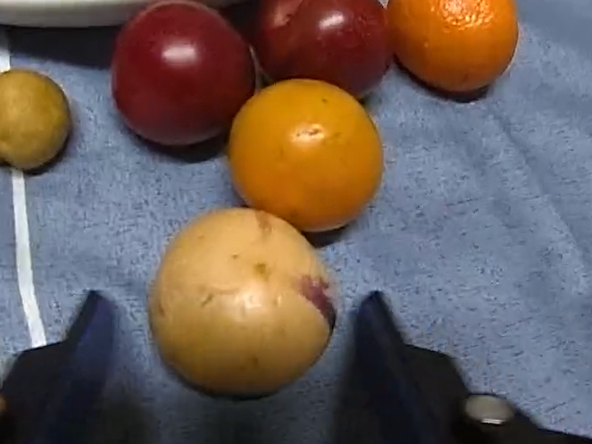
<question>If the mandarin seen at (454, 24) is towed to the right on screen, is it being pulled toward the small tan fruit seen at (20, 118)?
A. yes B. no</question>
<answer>B</answer>
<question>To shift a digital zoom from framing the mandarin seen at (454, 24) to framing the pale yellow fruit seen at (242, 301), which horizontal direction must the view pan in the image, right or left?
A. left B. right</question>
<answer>A</answer>
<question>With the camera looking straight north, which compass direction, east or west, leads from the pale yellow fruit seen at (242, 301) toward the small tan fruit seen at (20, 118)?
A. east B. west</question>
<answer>B</answer>
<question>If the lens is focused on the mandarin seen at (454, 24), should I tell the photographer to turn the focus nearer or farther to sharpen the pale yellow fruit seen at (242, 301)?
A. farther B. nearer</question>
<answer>B</answer>
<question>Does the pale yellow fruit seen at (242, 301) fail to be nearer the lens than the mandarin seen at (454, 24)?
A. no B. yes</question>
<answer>A</answer>
